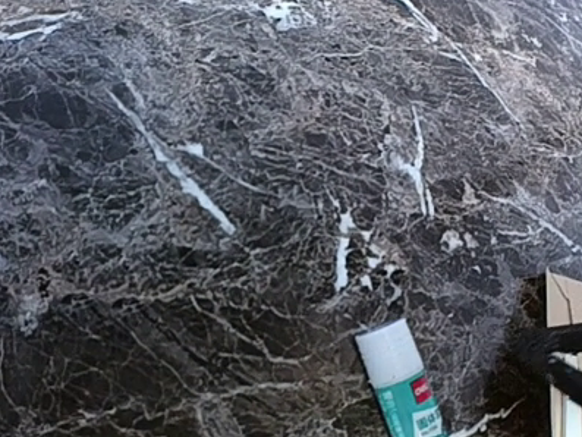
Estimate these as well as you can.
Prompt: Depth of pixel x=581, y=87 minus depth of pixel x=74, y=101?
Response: 207 mm

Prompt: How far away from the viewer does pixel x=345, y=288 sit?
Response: 227 mm

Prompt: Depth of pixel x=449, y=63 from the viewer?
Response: 325 mm

